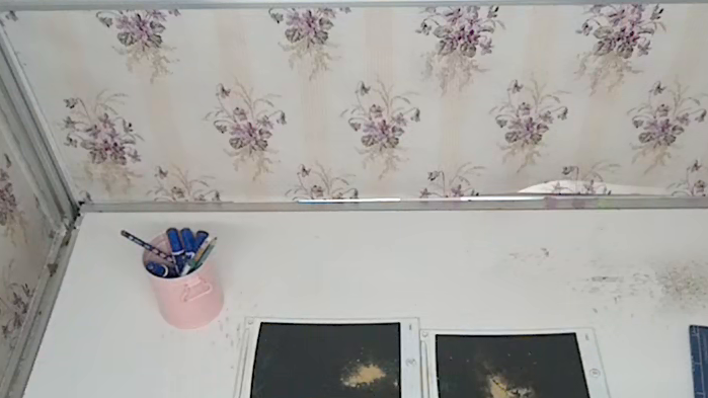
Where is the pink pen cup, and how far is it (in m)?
(191, 299), 1.019 m
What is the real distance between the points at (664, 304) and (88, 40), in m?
0.922
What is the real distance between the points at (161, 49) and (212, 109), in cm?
12.0
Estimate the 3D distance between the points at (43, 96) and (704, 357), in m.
1.035
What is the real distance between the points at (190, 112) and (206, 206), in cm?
17.8
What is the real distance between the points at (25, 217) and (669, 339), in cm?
99.9
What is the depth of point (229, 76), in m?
1.106
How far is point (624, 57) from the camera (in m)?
1.096
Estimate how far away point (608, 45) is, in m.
1.082
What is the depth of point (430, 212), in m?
1.251
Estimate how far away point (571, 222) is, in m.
1.257
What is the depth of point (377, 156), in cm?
121.5
